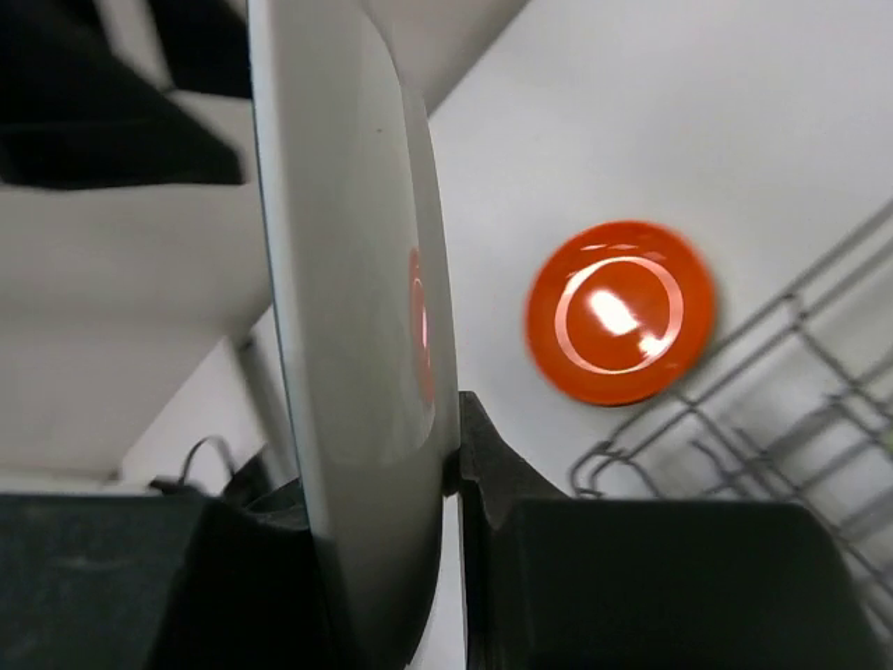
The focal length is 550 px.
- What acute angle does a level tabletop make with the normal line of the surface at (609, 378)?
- 73 degrees
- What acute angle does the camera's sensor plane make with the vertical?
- 51 degrees
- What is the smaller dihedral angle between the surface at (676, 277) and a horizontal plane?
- 16 degrees
